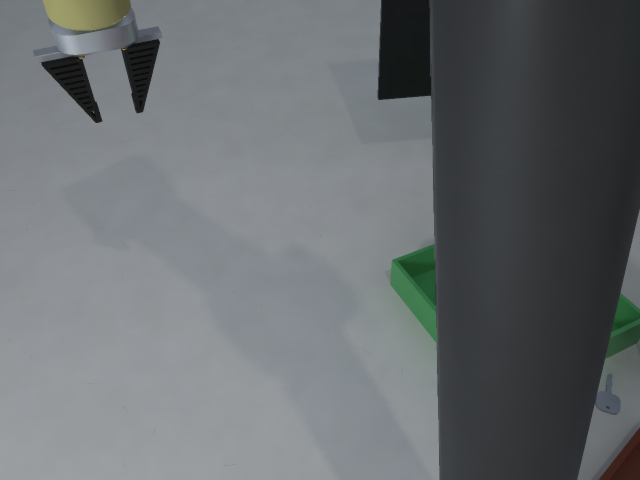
Which is more close to camera, the point at (482, 363) or the point at (252, 419)? Reply in plain English.
The point at (482, 363) is nearer.
Which is more close to camera, the key at (608, 399) or the point at (452, 353)? Reply in plain English.
The point at (452, 353) is nearer.
Which is more close to camera, the point at (304, 378) or the point at (145, 178)? Reply in plain English.
The point at (304, 378) is nearer.
Which is more close to camera, the point at (480, 50) or the point at (628, 276)? Reply in plain English.
The point at (480, 50) is nearer.
distance the point at (628, 276) and the key at (608, 399)
Round it. Reply in plain English.
~22 centimetres
Please give distance of the point at (145, 178) from the point at (304, 378). Round it. Reply in plain English.
It comes to 51 centimetres.
